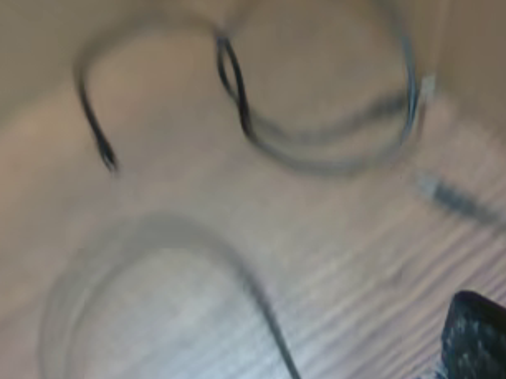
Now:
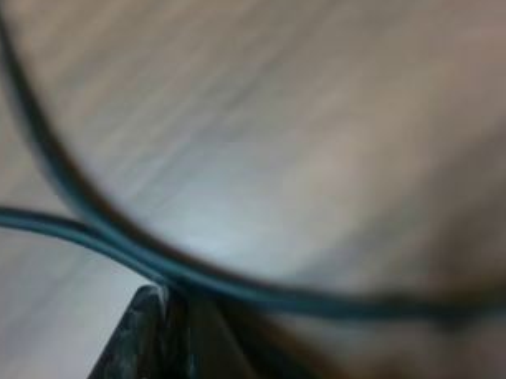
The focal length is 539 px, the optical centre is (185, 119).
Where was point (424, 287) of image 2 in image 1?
out of view
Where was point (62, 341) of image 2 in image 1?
out of view
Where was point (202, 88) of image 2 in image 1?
[418, 350]
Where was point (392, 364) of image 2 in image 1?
out of view
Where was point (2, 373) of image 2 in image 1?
out of view
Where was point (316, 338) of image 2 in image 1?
out of view
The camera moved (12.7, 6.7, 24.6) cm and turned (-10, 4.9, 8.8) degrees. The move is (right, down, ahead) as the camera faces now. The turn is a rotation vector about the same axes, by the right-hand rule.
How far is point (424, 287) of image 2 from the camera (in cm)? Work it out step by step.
Match in image 1: out of view, so can't triangulate
Depth by eye: about 9.3 cm
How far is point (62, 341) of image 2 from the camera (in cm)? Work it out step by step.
Match in image 1: out of view, so can't triangulate
Depth by eye: about 10.9 cm
